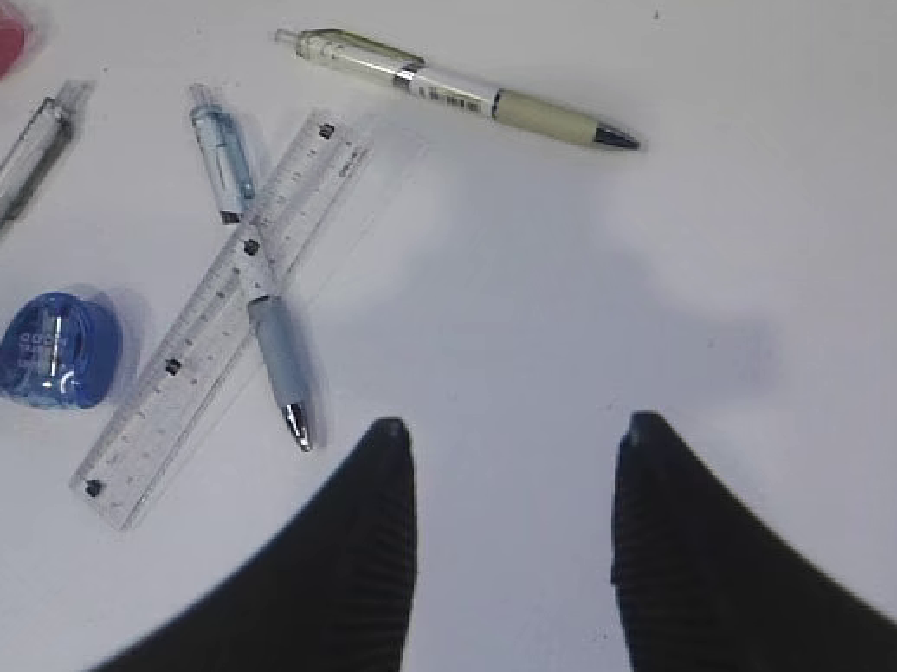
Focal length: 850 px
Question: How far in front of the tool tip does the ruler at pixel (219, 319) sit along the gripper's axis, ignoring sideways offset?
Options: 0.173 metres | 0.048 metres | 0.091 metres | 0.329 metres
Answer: 0.173 metres

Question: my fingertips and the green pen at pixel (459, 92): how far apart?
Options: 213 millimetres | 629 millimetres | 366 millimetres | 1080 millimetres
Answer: 213 millimetres

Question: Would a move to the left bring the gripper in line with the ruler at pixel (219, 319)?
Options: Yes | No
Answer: Yes

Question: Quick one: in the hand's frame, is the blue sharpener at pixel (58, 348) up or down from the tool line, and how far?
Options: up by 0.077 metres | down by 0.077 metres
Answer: down by 0.077 metres

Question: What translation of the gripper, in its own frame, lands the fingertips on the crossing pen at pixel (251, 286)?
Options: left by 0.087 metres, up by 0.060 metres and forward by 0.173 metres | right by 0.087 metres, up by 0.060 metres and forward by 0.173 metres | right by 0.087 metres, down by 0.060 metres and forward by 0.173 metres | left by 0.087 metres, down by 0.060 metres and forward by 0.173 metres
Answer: left by 0.087 metres, down by 0.060 metres and forward by 0.173 metres

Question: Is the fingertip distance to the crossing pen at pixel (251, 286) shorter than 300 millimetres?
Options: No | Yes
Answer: Yes

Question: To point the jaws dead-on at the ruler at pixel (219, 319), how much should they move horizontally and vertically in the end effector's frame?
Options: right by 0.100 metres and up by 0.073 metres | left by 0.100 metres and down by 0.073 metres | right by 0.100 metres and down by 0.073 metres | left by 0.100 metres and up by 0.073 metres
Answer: left by 0.100 metres and down by 0.073 metres

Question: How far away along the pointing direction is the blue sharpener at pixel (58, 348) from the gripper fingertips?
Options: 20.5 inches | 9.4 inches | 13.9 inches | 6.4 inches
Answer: 6.4 inches

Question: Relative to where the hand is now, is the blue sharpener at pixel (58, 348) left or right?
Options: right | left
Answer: left

